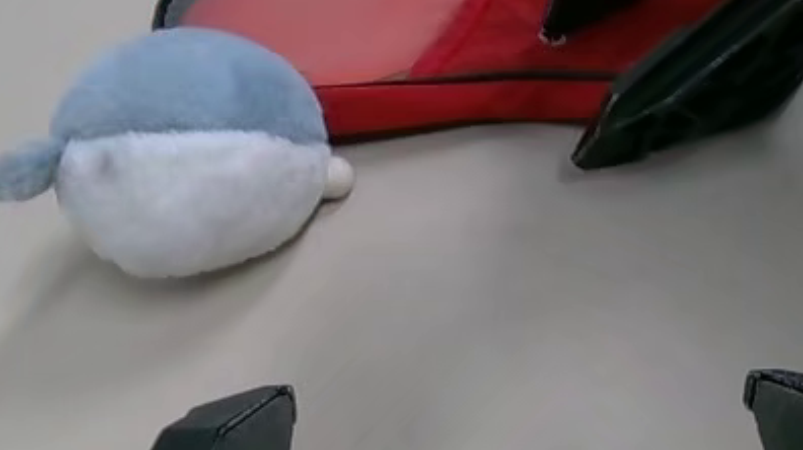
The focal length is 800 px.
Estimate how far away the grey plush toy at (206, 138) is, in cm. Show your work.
Real span: about 7.4 cm
Opposite edges: (84, 237), (294, 68)
Span in the image = sqrt((294 - 84)^2 + (237 - 68)^2) = 270 px
Distance from the camera = focal length * real span / span in the image = 800 * 7.4 / 270 = 21.9 cm
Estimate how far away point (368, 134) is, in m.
0.265
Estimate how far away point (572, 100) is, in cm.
24.1
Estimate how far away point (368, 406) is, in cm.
19.5
